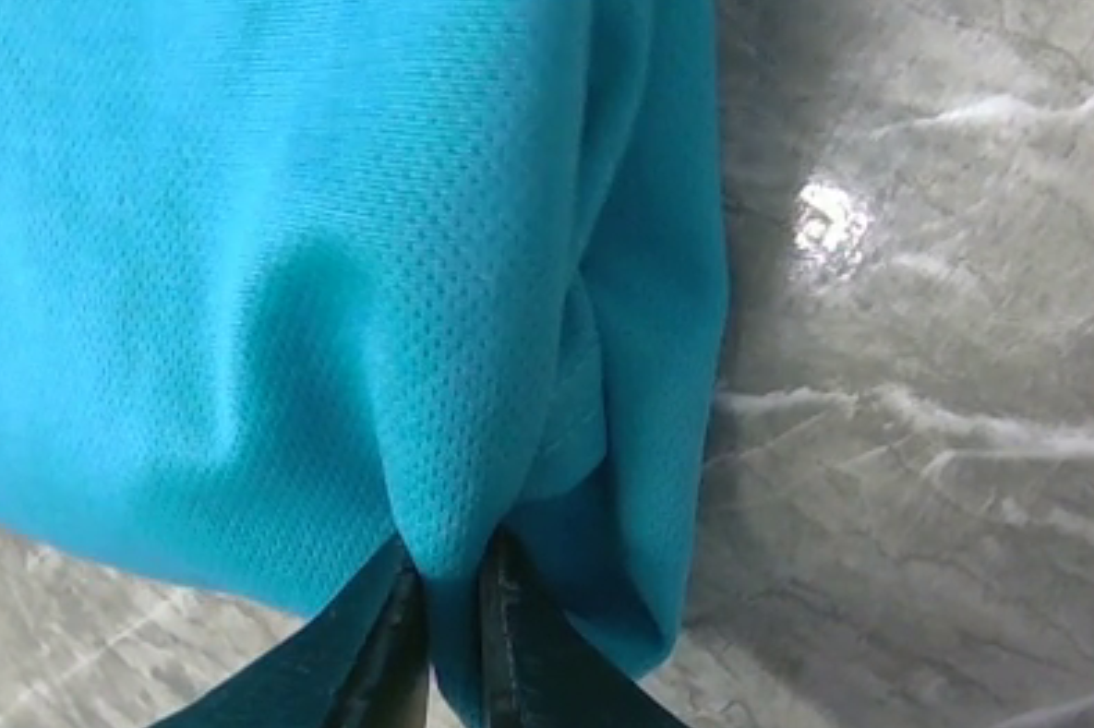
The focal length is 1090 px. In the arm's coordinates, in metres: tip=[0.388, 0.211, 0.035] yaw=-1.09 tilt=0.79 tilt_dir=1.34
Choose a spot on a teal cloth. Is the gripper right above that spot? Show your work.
Teal cloth: pixel (198, 123)
Where the gripper would land: (543, 498)
Offset right in the picture ≈ -0.036 m
Offset up in the picture ≈ 0.056 m
Picture right, in the arm's axes = (cos(yaw), sin(yaw)) = (cos(-1.09), sin(-1.09)) = (0.462, -0.887)
Picture up, in the arm's axes = (-sin(yaw), cos(yaw)) = (0.887, 0.462)
Move = offset right × picture right + offset up × picture up = -0.036 × (0.462, -0.887) + 0.056 × (0.887, 0.462) = (0.033, 0.058) m
Goal = tip + move = (0.388, 0.211) + (0.033, 0.058) = (0.421, 0.269) m
Length of the move = √(0.033² + 0.058²) = 0.067 m
Lined up (within 0.02 m)? 0.067 ≥ 0.02, so no
